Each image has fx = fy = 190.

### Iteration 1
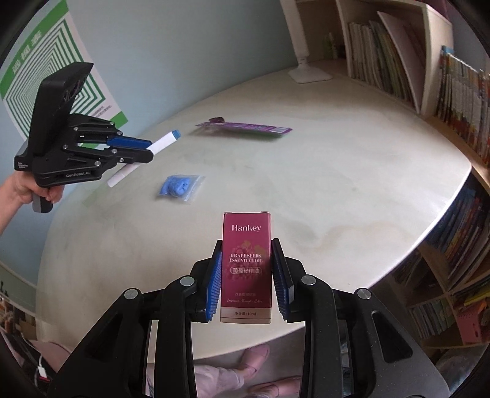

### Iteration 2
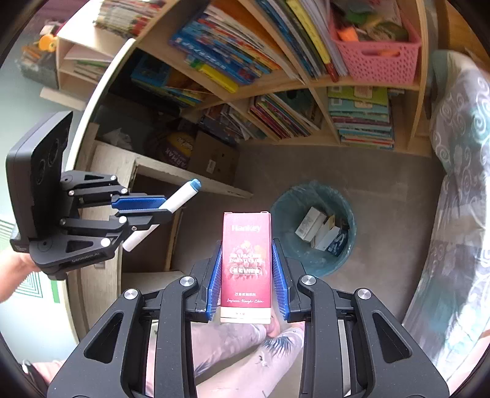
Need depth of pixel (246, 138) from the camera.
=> Its depth is about 35 in.
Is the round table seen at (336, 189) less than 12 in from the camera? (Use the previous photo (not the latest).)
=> Yes
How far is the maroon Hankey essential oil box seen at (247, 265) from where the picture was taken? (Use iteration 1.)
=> Depth: 4 in.
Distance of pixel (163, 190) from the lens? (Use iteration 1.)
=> Around 12 in.
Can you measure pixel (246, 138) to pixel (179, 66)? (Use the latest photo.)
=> Somewhere around 21 in.
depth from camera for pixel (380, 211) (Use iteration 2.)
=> Maybe 21 in.
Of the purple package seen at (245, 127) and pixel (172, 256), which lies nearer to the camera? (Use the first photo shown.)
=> That's pixel (172, 256).
